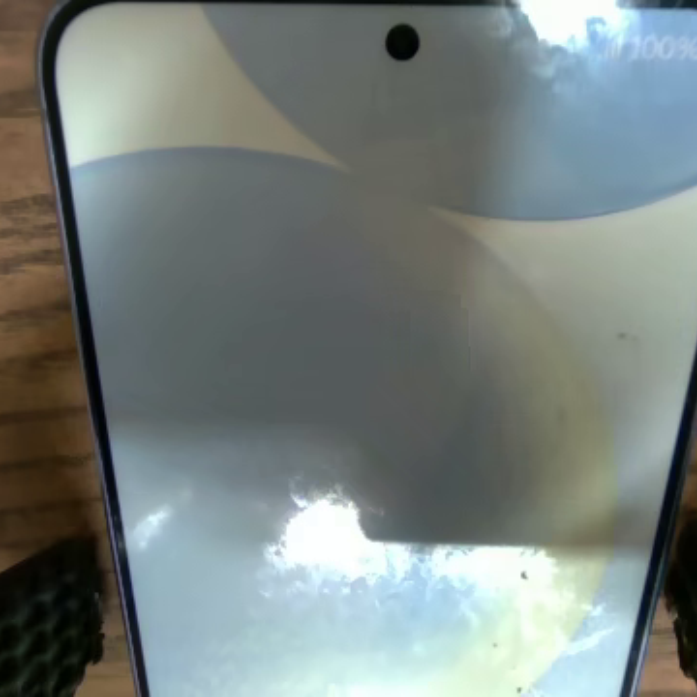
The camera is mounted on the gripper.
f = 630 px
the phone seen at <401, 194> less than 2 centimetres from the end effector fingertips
No
